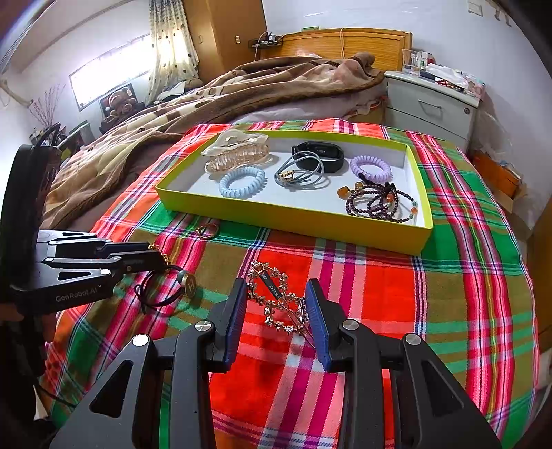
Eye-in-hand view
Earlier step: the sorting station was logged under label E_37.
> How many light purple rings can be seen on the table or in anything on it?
One
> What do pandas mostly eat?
Bamboo
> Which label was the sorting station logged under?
E_37
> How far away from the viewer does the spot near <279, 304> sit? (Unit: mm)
123 millimeters
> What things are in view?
Robot grippers, a plaid cloth, a container of hair ties, a bed with a brown blanket, a cabinet and a curtain.
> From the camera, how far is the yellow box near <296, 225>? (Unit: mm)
173 millimeters
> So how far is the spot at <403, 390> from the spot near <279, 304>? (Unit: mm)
86 millimeters
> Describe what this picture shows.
Black robot grippers work over a table with a colorful plaid cloth in a bedroom, with small accessories lying around.
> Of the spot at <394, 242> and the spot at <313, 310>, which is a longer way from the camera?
The spot at <394, 242>
